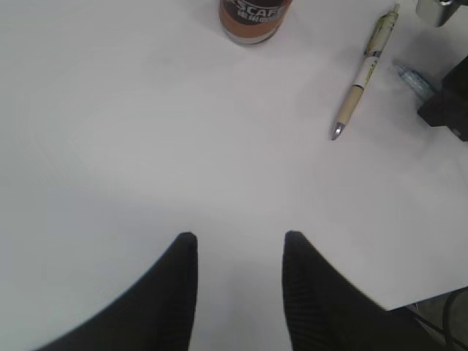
Quick one: is the beige pen seen at (364, 71) leftward of the tool tip? Yes or no?
=> no
Is the gripper going to be short of the beige pen seen at (364, 71) even after moving 100 mm in the direction it points? Yes or no?
=> yes
Gripper-frame vertical error to the beige pen seen at (364, 71)? Report lengths in millimeters.
=> up by 31
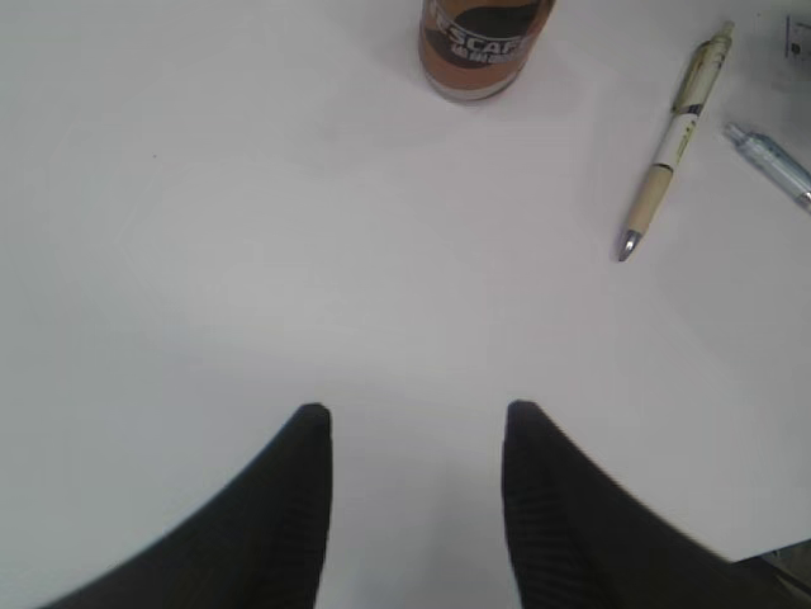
Quick one: is the blue pen seen at (776, 169) leftward of the tool tip? Yes or no?
=> no
Is the gripper going to be short of the blue pen seen at (776, 169) even after moving 300 mm in the direction it points? Yes or no?
=> no
Gripper-frame vertical error to the coffee bottle seen at (482, 43)? Report lengths in millimeters.
=> up by 72
